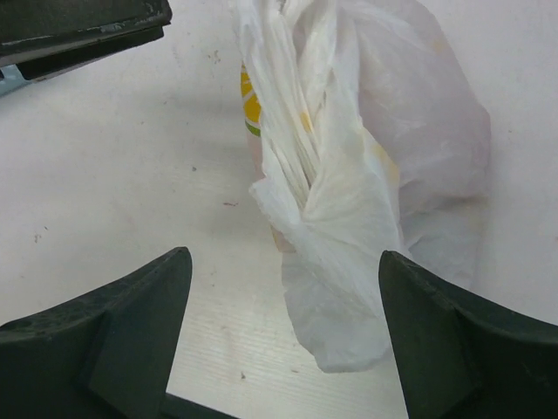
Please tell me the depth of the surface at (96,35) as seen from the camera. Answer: Estimated at 15.8 cm.
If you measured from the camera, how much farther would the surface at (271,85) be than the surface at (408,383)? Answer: The surface at (271,85) is farther by 10.5 cm.
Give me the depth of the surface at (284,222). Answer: Around 21.2 cm.
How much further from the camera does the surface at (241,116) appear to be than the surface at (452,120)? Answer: Around 16.5 cm deeper.
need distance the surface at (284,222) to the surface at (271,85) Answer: It comes to 7.8 cm.
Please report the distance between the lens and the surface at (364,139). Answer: Estimated at 19.6 cm.
